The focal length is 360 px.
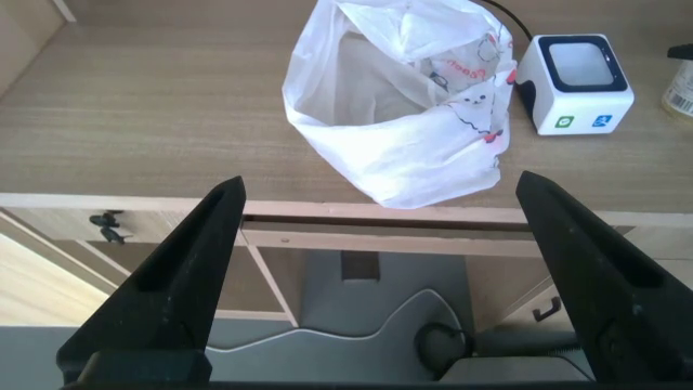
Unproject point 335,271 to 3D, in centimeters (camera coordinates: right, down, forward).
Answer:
(-2.9, 19.7, 106.2)

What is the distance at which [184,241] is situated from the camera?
9.5 centimetres

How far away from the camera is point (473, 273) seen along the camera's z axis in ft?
3.249

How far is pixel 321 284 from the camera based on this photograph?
1.042 m

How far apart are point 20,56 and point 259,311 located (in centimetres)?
67.9

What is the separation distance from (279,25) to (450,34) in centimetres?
26.4

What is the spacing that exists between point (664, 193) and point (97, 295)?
928mm

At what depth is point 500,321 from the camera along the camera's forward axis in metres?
0.797

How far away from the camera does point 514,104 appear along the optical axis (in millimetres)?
456

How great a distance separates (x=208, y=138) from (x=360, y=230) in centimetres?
21.7

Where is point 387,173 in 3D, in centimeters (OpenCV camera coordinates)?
(3.7, -2.7, 31.6)

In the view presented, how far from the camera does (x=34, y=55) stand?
0.504 meters

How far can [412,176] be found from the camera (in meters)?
0.322

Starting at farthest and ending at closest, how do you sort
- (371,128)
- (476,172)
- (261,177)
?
(261,177)
(476,172)
(371,128)

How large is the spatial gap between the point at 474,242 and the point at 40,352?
46.33 inches

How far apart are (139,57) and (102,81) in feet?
0.202

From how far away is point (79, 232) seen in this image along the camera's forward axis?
475 mm

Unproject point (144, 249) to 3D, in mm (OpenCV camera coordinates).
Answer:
(-396, 89, 708)

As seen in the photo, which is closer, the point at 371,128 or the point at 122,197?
the point at 371,128

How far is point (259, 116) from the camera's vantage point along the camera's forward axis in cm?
44.3

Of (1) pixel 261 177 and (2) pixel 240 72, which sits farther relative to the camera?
(2) pixel 240 72

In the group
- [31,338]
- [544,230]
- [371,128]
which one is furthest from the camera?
[31,338]
